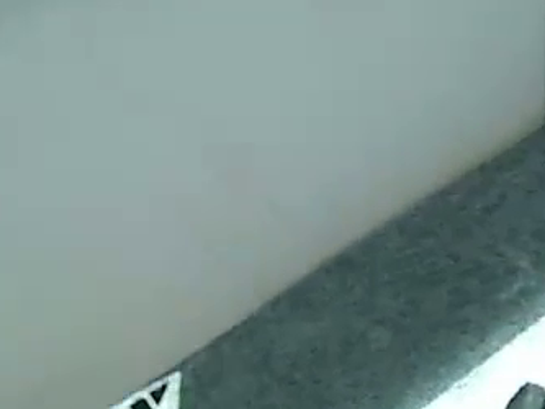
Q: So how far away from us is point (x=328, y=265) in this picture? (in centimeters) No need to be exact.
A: Point (x=328, y=265) sits about 41 centimeters away.
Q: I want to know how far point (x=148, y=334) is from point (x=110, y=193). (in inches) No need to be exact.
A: About 3 inches.
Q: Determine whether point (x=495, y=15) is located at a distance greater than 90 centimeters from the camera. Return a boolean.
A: false
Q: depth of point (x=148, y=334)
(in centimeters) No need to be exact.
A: Estimated at 37 centimeters.
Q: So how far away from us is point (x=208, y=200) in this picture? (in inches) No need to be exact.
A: Roughly 14 inches from the viewpoint.
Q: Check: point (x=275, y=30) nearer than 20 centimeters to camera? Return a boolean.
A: false
